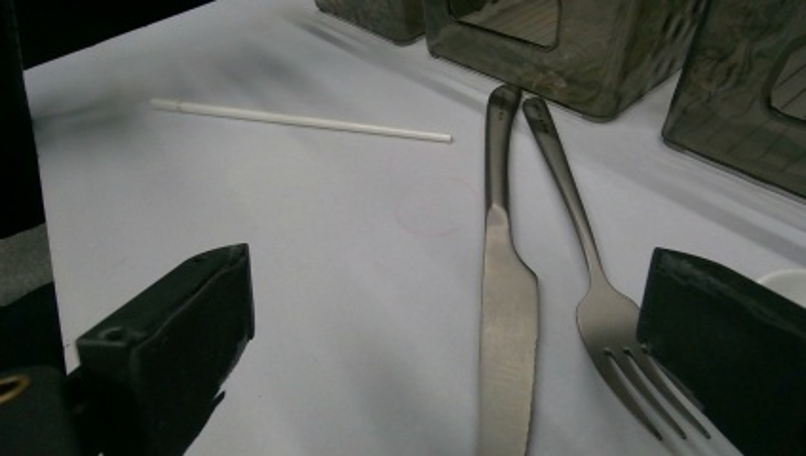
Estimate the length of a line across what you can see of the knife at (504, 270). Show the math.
Actual size ≈ 1.8 cm
Edge pixels: (486, 270), (533, 271)
Size in pixels = √((533 - 486)² + (271 - 270)²) = 47 px
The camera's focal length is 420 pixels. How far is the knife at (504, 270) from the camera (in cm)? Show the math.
Distance = focal length · actual size / size in pixels = 420 · 1.8 / 47 = 16.1 cm
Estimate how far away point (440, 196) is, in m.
0.202
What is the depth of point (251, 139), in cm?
26.9
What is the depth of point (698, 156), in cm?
18.8
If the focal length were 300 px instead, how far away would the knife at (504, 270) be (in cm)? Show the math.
Distance = focal length · actual size / size in pixels = 300 · 1.8 / 47 = 11.5 cm
